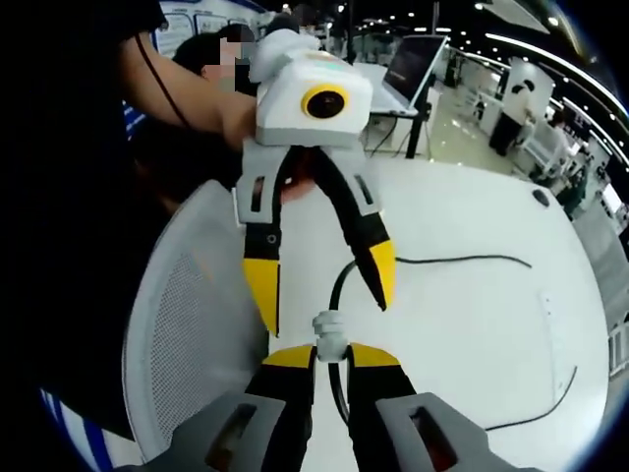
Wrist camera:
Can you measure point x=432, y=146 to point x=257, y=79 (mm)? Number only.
2701

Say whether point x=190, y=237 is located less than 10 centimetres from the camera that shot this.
No.

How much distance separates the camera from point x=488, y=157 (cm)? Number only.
209.2

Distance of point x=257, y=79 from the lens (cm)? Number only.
9.7

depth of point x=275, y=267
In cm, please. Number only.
12.5

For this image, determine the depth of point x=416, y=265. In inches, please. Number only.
13.3

